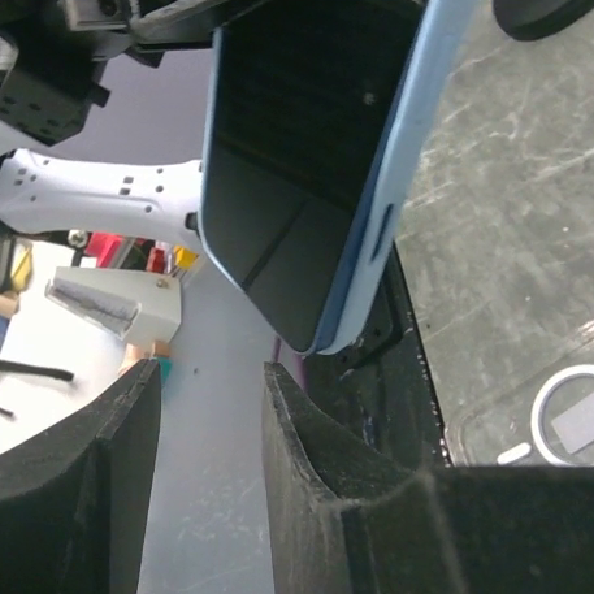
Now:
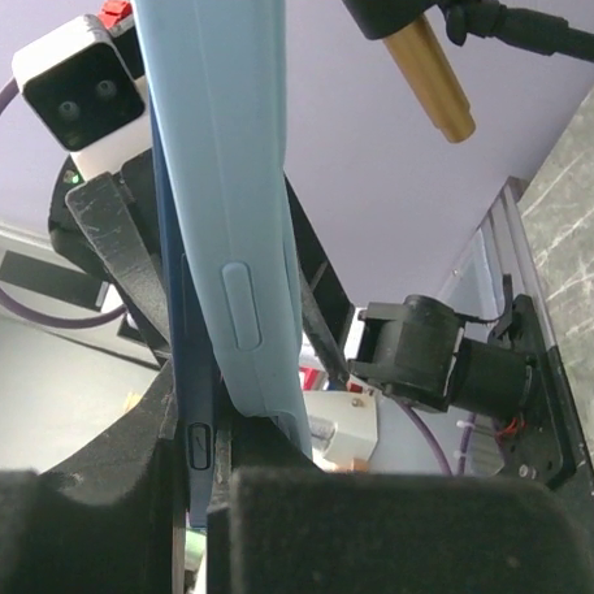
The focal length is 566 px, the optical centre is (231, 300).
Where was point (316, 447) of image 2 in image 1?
[116, 330]
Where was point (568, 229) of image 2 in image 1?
hidden
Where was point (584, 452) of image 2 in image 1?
[411, 320]
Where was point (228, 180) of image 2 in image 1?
moved
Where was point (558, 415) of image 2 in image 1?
[387, 285]
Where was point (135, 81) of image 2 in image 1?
out of view
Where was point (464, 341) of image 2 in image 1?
hidden
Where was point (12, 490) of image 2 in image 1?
on the gripper
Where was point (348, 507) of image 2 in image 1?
on the gripper
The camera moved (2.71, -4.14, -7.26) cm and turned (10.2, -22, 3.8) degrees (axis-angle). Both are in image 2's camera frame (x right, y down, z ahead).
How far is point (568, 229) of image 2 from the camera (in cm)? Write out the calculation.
Same point in image 1: hidden, so can't triangulate
Depth by eye ≈ 51.1 cm
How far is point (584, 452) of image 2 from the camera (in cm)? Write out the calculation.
Same point in image 1: (411, 320)
Lens distortion: small
With the camera's turn undone = (411, 320) rotated by (-10.2, 22, -3.8) degrees = (714, 417)
Parallax in x = 714 - 584 = 130 px
Pixels from centre = 714 - 231 = 483 px
Depth = (focal length · move right - pixels from centre · move ahead) / parallax = (566 · 2.71 - 483 · (-7.26)) / 130 = (1533.86 - (-3506.58)) / 130 = 5040.44 / 130 = 38.8 cm
